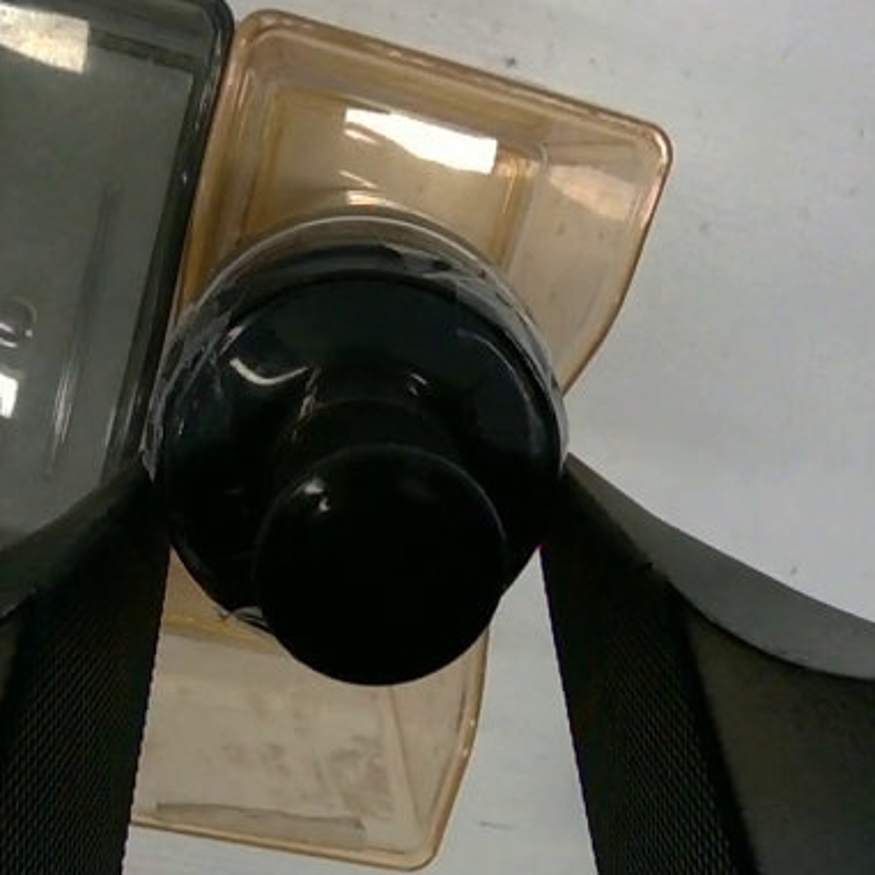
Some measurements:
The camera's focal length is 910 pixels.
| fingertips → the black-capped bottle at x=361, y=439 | 0.053 m |
